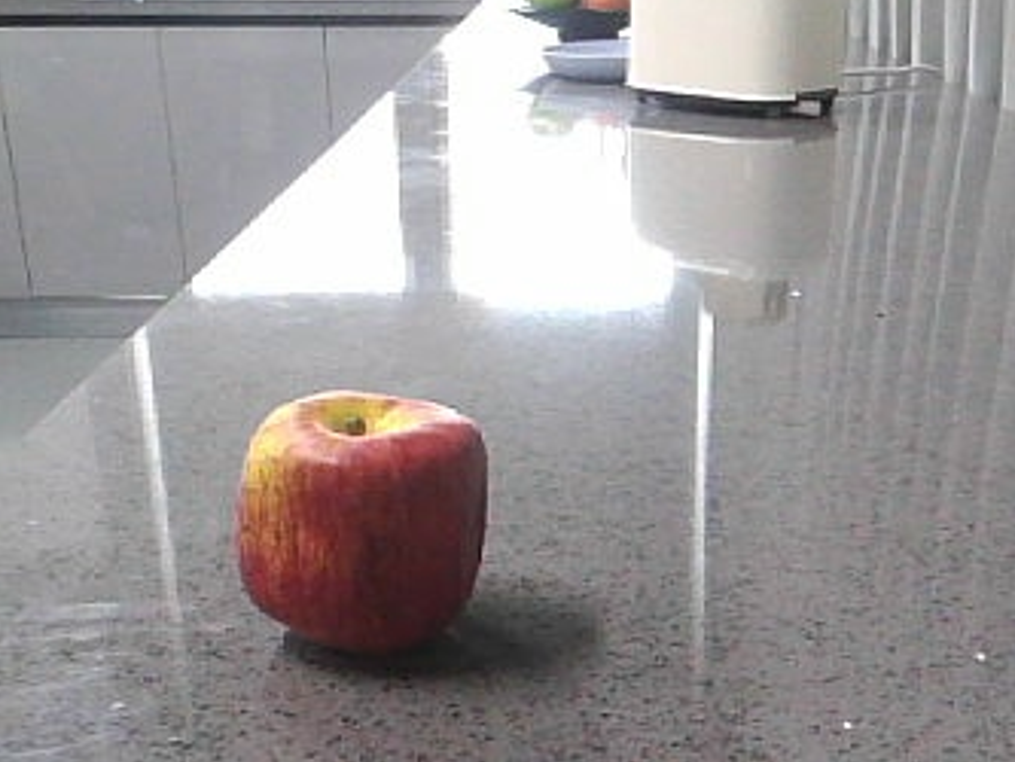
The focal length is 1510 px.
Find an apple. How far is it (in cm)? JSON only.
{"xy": [364, 516], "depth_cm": 39.2}
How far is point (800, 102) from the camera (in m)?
1.549
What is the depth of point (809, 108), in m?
1.604
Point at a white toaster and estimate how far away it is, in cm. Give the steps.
Location: (736, 16)
Edge pixels: (631, 20), (844, 26)
Size in the image = sqrt((844 - 631)^2 + (26 - 20)^2) = 213 px
Real size: about 22.1 cm
Distance from the camera = focal length * real size / size in the image = 1510 * 22.1 / 213 = 156.7 cm
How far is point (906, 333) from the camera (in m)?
0.757
